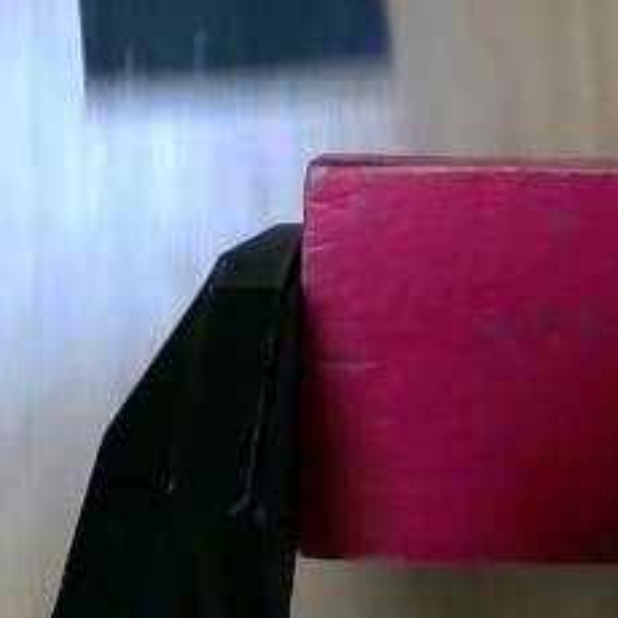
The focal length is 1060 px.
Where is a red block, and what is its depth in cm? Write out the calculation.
Location: (506, 356)
Opposite edges: (477, 564), (495, 161)
Span in pixels = sqrt((495 - 477)^2 + (564 - 161)^2) = 403 px
True span ≈ 4.3 cm
Depth = focal length * true span / span in pixels = 1060 * 4.3 / 403 = 11.3 cm
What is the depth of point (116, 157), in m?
0.165
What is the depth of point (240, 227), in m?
0.164
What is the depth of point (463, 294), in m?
0.111
